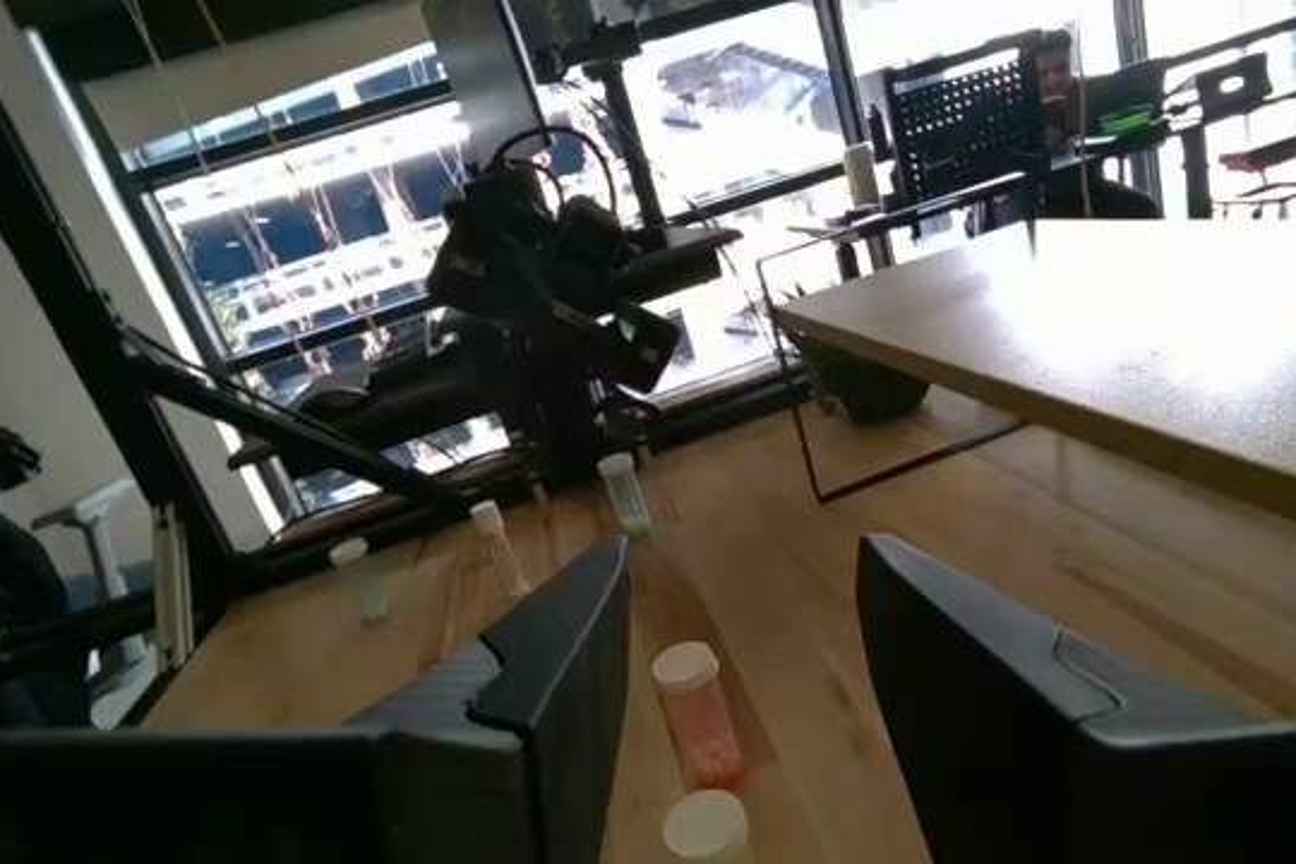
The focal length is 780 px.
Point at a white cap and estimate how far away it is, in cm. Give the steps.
Position in the image: (706, 819)
Endpoints: (666, 826), (747, 826)
Apparent size = 747 - 666 = 81 px
Real size ≈ 2.6 cm
Depth = focal length × real size / apparent size = 780 × 2.6 / 81 = 25.0 cm
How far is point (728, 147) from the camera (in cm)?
347.3
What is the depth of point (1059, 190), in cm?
260.0
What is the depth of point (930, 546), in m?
0.474
